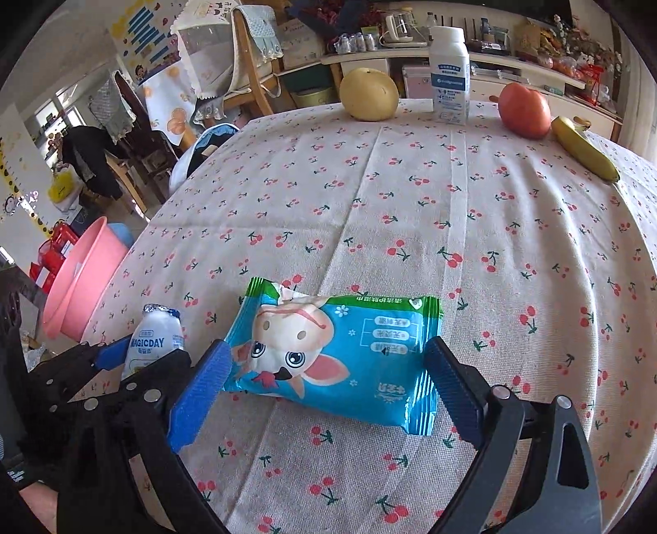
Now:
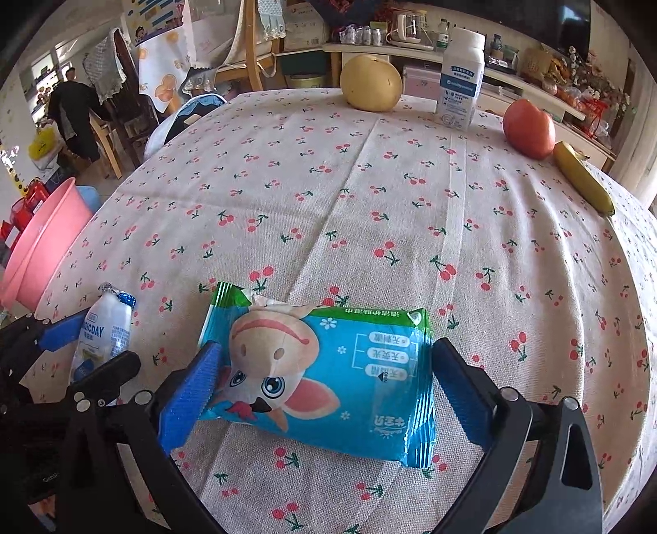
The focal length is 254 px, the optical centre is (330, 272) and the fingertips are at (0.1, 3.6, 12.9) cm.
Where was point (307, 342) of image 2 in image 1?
[325, 327]
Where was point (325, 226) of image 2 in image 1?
[343, 234]
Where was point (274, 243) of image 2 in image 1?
[300, 255]
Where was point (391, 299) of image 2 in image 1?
[404, 290]
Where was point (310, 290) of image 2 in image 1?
[334, 290]
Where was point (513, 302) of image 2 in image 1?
[519, 279]
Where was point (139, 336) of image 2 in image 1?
[189, 347]
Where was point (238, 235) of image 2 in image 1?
[268, 252]
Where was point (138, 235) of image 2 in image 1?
[177, 261]
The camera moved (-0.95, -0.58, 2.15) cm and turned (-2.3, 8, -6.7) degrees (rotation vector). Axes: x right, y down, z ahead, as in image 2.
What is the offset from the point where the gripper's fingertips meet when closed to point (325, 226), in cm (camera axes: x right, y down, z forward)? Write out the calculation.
In image 1: (343, 234)
Lens distortion: small
Without the rotation = (343, 234) rotated by (2.3, -8, 6.7) degrees = (313, 223)
Disparity in x = 313 - 325 = -12 px
Pixels from centre = 313 - 330 = -17 px
Depth = (focal length * move right - pixels from centre * move ahead) / disparity = (254 * (-0.95) - (-17) * 2.15) / (-12) = (-241.3 - (-36.55)) / (-12) = -204.75 / (-12) = 17.1 cm
Right of the camera = (x - centre x) * depth / focal length = (325 - 330) * 17.1 / 254 = -0.3 cm
Down from the camera = (y - centre y) * depth / focal length = (226 - 272) * 17.1 / 254 = -3.1 cm
From the fingertips = (right, down, depth) - fingertips = (-0.3, -3.1, 17.1) - (0.1, 3.6, 12.9) = (-0.4, -6.7, 4.2) cm
Between the fingers? no
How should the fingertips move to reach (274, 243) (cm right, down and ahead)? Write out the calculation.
In image 1: (300, 255)
Lens distortion: small
Without the rotation = (300, 255) rotated by (2.3, -8, 6.7) degrees = (266, 239)
Disparity in x = 266 - 274 = -8 px, too small to triangulate
Depth: about 15.6 cm
Right of the camera = (x - centre x) * depth / focal length = (274 - 330) * 15.6 / 254 = -3.4 cm
Down from the camera = (y - centre y) * depth / focal length = (243 - 272) * 15.6 / 254 = -1.8 cm
From the fingertips = (right, down, depth) - fingertips = (-3.4, -1.8, 15.6) - (0.1, 3.6, 12.9) = (-3.5, -5.4, 2.7) cm
Between the fingers? no
